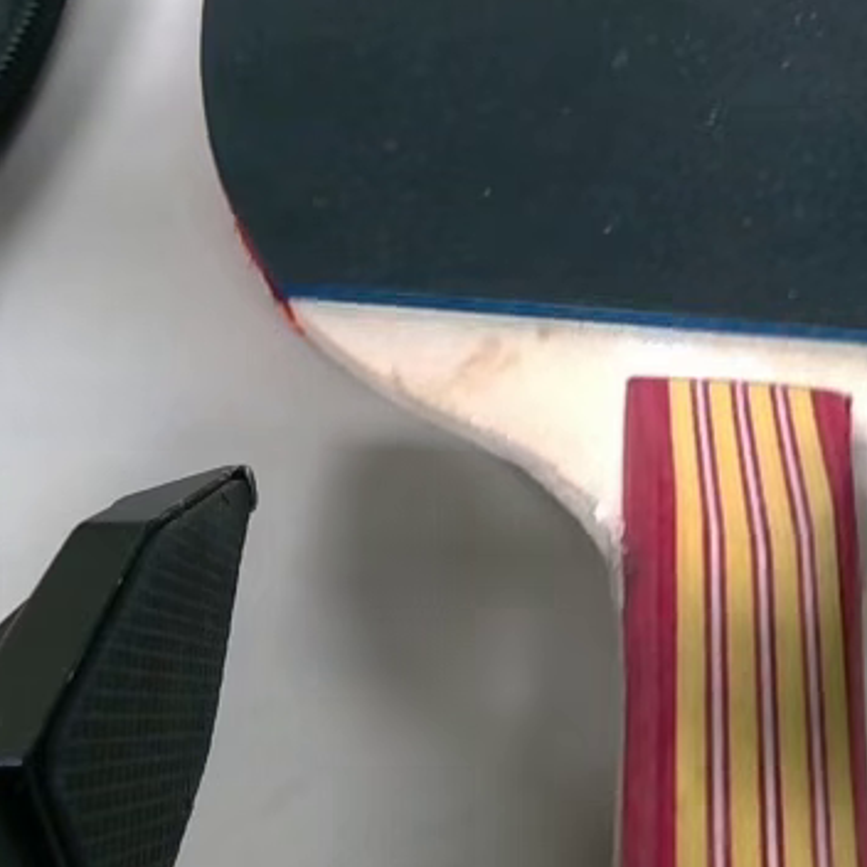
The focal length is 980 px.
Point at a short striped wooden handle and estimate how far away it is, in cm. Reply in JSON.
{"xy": [747, 831], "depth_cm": 8.7}
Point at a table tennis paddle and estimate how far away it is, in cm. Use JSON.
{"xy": [789, 116], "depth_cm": 12.9}
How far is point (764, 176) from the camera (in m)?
0.126
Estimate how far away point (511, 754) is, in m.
0.116
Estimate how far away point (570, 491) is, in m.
0.111
